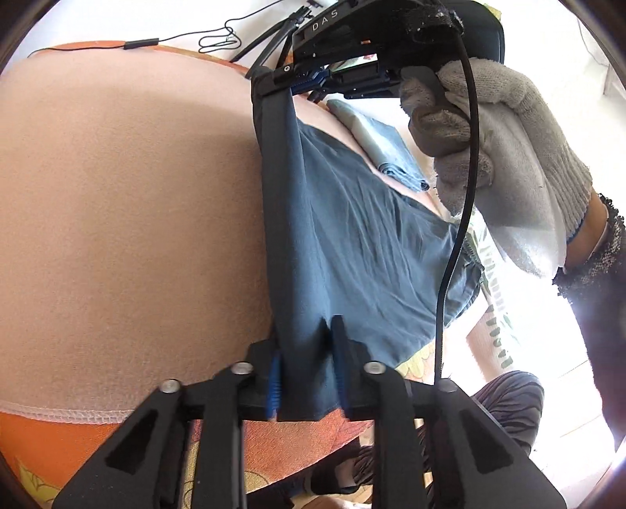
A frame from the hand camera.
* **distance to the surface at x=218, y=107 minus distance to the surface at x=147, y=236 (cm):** 12.4
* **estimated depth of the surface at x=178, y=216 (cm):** 12.9
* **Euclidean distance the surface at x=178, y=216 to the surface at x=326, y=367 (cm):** 11.8
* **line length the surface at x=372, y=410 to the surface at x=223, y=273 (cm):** 10.6
